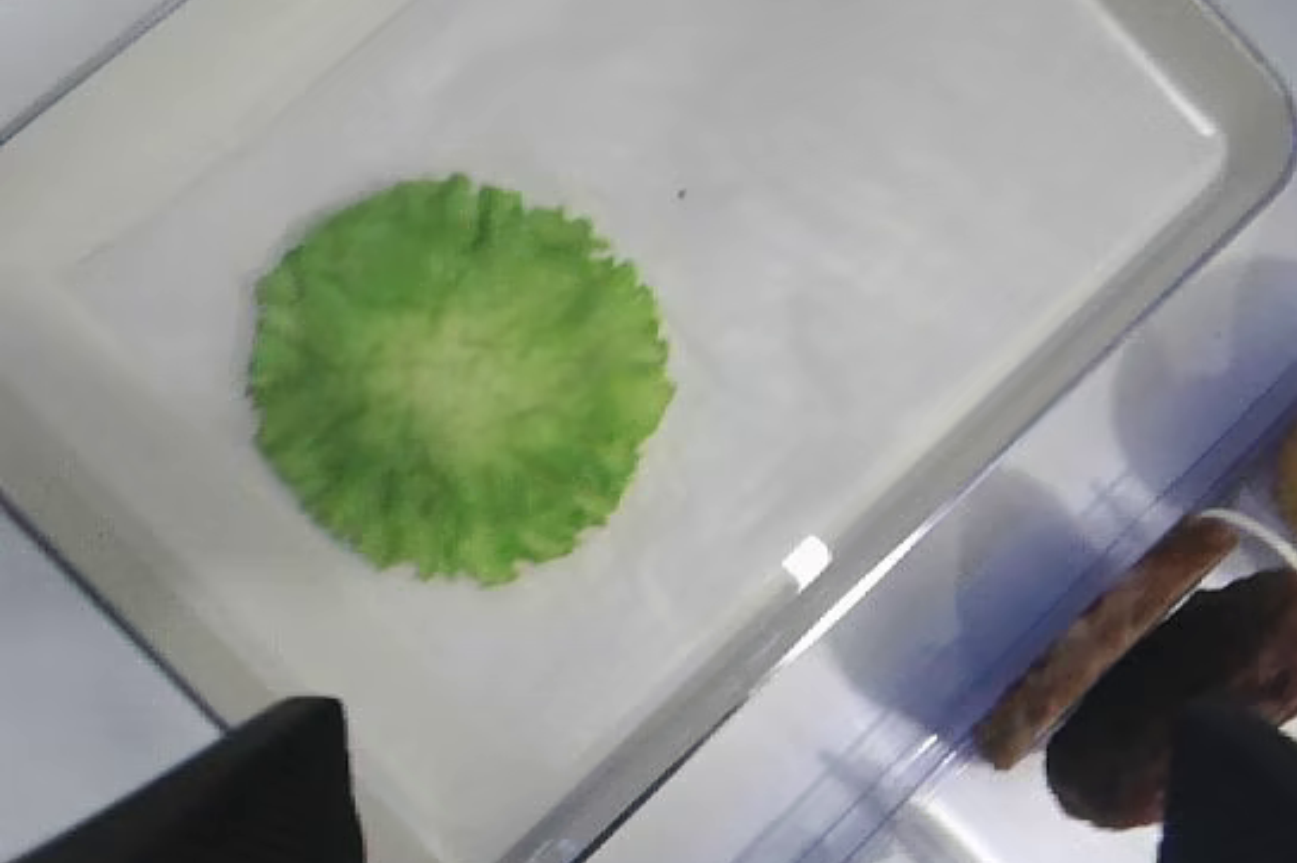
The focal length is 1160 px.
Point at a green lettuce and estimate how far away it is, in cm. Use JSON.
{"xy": [458, 368], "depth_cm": 33.3}
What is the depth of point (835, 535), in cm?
35.8
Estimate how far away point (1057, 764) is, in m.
0.314
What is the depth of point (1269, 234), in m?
0.384
